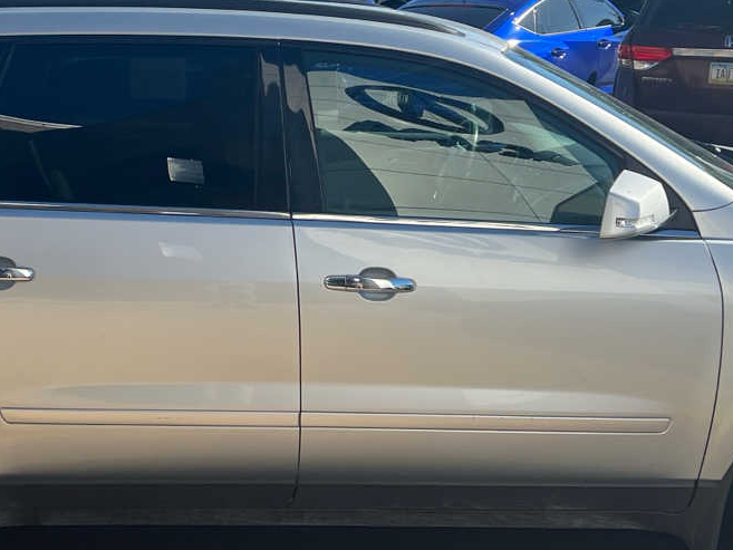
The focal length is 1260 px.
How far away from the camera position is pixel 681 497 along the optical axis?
144 inches

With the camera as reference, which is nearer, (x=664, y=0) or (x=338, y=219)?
(x=338, y=219)

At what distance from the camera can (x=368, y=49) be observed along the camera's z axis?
11.7 ft

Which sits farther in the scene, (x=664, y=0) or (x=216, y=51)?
(x=664, y=0)

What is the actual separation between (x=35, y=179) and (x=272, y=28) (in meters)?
0.80

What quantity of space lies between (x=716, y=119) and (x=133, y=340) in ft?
21.7

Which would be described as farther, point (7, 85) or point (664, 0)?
point (664, 0)

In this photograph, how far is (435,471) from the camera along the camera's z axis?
356 centimetres

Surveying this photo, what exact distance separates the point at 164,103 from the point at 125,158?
0.20 meters

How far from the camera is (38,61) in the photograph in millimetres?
3466

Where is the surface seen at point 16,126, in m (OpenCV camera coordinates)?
(-0.97, -0.41, 3.42)

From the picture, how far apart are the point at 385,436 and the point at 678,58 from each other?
250 inches

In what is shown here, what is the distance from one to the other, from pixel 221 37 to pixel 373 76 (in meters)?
0.45

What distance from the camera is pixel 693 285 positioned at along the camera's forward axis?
349 cm

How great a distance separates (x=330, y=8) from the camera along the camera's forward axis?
377 cm

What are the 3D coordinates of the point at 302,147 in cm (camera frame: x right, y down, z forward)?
(-18, -35, 348)

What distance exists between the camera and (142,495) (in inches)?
139

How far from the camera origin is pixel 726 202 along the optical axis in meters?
3.61

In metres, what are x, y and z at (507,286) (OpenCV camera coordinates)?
(0.37, 0.03, 3.43)

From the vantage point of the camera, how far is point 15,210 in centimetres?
334

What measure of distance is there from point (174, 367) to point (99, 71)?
856 mm
